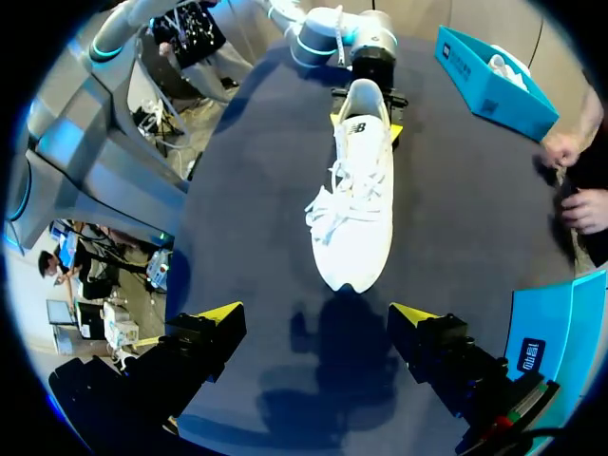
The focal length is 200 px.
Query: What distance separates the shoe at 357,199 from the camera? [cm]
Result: I'd say 21.3 centimetres.
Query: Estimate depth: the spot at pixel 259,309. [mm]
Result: Close to 274 millimetres.
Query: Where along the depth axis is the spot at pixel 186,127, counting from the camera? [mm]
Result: About 1716 millimetres.
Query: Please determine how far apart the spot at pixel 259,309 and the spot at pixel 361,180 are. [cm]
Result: About 22.6 centimetres apart.
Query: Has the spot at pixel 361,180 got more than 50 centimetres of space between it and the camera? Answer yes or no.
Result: No
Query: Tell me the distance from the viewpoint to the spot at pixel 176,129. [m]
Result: Roughly 1.720 metres from the viewpoint.
